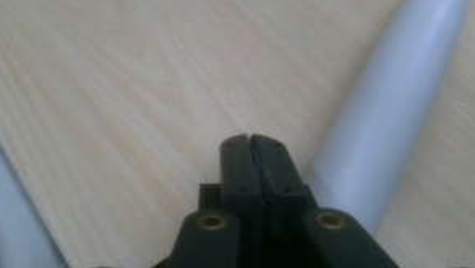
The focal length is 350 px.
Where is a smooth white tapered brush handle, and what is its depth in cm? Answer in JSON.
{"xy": [357, 171], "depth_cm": 9.4}
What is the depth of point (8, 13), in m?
0.159
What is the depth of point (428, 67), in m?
0.128
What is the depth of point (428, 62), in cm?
12.8
